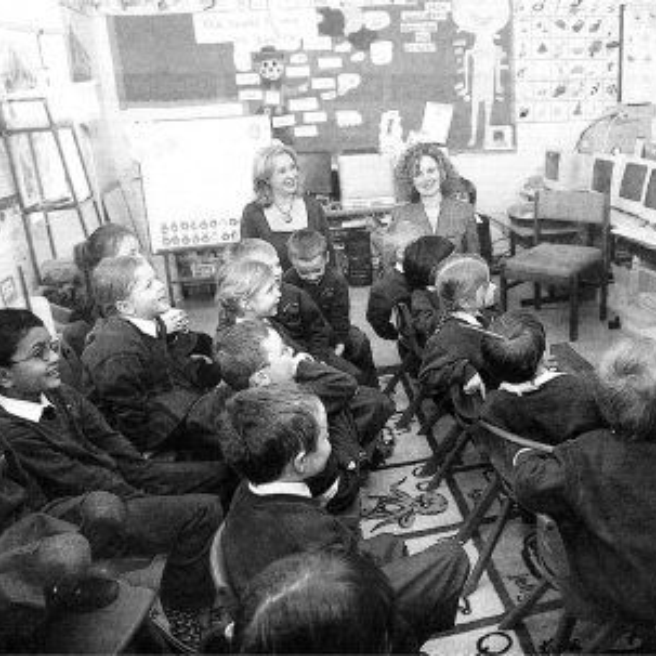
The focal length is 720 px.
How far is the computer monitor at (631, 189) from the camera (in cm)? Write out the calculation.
Edge pixels: (636, 157), (622, 211)
True span ≈ 32.5 cm
Span in the image = √((636 − 622)² + (211 − 157)²) = 56 px
Distance = focal length × true span / span in the image = 720 × 32.5 / 56 = 417.9 cm
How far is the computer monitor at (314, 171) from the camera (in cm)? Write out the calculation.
Edge pixels: (314, 152), (314, 195)
True span ≈ 30.7 cm
Span in the image = 195 − 152 = 43 px
Distance = focal length × true span / span in the image = 720 × 30.7 / 43 = 514.0 cm
